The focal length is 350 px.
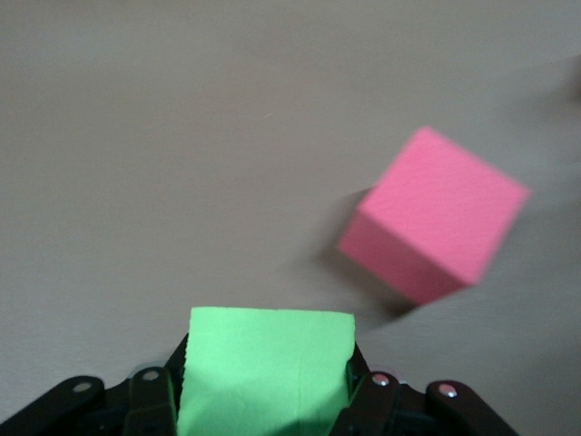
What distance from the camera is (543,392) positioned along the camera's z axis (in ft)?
0.63

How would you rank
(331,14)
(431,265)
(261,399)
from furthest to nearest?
(331,14) > (431,265) > (261,399)

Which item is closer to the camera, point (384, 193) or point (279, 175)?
point (384, 193)

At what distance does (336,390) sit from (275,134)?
6.81 inches

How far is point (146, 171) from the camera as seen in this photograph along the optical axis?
0.23m

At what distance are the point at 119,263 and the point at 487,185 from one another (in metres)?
0.20

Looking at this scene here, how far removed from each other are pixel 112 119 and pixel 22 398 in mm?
171

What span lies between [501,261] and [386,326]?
87mm

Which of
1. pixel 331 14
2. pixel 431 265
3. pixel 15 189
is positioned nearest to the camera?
pixel 431 265

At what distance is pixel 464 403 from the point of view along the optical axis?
99 mm

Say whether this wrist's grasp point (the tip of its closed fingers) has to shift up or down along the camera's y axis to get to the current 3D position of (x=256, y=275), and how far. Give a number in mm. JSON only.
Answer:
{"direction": "up", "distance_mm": 31}

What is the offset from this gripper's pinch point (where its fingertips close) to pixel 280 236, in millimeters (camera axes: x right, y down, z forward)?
(2, -53, 51)

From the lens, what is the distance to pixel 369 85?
26.2 centimetres

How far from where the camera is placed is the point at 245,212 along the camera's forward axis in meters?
0.22

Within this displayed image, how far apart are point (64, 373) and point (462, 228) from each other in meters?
0.21

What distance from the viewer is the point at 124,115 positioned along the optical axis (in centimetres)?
24.0

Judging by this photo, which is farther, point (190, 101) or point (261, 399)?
point (190, 101)

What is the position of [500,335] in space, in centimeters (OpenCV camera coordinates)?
(12.0, 6.6, 20.2)

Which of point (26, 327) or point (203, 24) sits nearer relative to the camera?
point (26, 327)

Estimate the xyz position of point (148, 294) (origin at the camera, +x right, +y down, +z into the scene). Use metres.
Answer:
(-0.082, 0.041, 0.198)

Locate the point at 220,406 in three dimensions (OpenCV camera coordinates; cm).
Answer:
(-2.3, 5.9, 11.1)

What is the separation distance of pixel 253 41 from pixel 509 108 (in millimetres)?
202

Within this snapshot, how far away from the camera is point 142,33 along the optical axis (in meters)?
0.27

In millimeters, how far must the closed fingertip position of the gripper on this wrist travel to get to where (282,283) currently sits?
49

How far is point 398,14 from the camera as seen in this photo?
29.3cm

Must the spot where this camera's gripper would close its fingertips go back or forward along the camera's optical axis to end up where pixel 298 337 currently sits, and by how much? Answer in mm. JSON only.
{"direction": "back", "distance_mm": 43}

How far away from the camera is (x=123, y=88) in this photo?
248 mm
